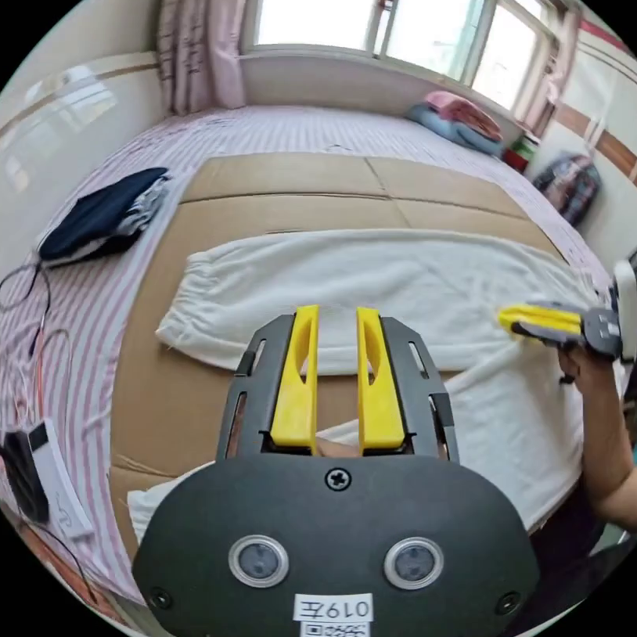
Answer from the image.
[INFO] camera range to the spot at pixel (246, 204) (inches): 15.7
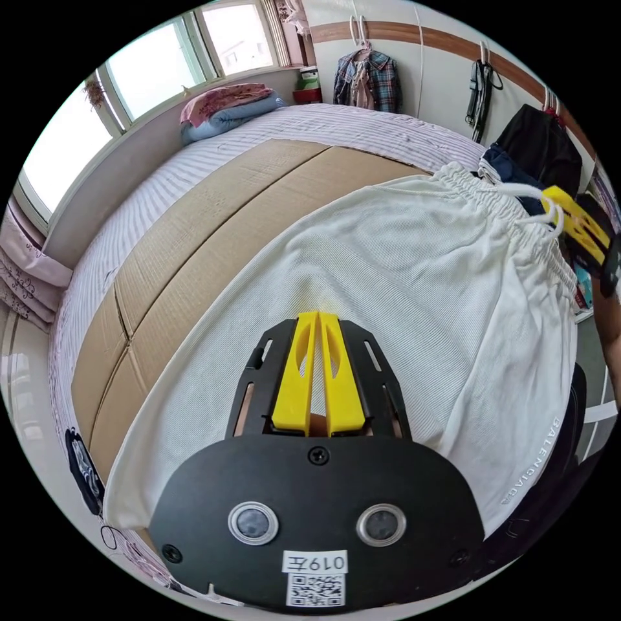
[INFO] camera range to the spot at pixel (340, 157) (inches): 13.4
